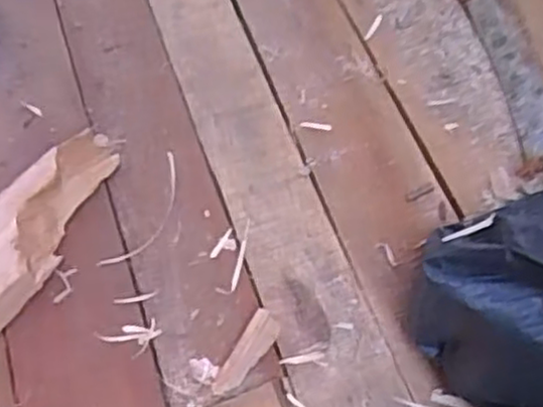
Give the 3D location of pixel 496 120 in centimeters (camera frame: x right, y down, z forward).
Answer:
(17.5, -6.5, 59.8)

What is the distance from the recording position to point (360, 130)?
593 millimetres

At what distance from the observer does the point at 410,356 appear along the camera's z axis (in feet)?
1.61

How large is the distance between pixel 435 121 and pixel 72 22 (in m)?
0.32

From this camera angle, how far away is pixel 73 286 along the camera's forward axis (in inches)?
20.52

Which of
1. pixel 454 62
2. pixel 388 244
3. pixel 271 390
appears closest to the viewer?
pixel 271 390

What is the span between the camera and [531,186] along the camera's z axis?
559 mm

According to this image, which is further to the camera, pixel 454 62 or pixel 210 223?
pixel 454 62

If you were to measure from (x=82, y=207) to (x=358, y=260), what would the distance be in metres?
0.20

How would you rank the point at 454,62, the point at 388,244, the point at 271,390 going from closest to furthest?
the point at 271,390
the point at 388,244
the point at 454,62

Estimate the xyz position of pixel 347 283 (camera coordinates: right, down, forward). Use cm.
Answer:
(5.2, 5.5, 52.3)

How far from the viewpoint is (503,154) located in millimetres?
579

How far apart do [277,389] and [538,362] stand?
6.78 inches

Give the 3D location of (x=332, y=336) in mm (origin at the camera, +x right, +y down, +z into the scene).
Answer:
(40, 87, 501)

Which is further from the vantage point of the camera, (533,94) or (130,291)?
(533,94)

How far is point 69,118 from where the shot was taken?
1.975 feet

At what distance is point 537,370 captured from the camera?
37.9cm

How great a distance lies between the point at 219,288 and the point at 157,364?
0.212 feet

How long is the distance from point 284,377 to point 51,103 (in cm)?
28.9

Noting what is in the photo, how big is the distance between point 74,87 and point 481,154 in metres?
0.33

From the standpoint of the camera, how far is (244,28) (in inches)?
26.16

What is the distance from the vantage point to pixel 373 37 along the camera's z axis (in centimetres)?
65.0
